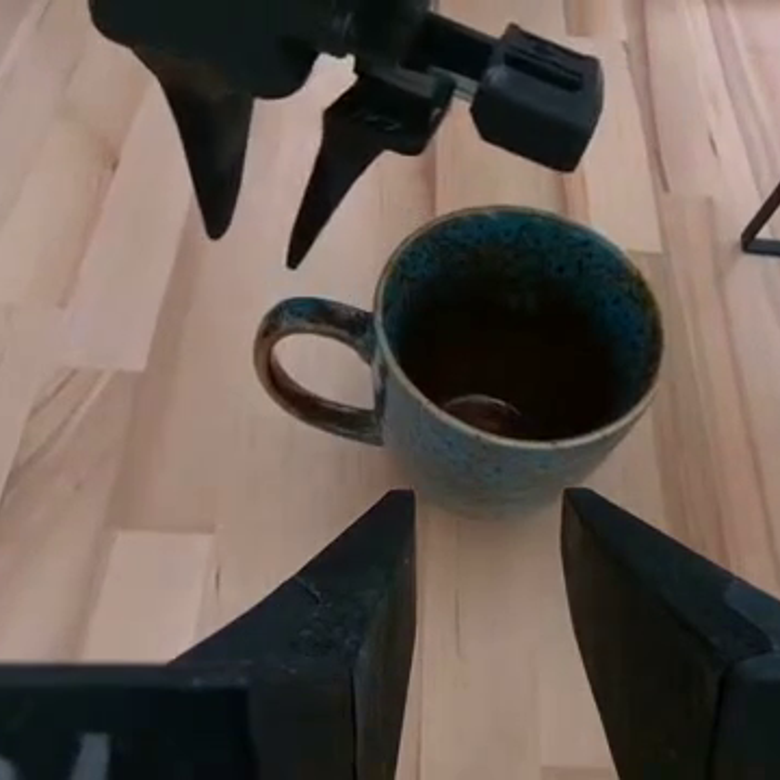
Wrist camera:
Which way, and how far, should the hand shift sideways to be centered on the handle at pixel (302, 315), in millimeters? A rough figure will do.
55 mm left.
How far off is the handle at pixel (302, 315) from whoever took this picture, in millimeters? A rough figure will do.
242 mm.
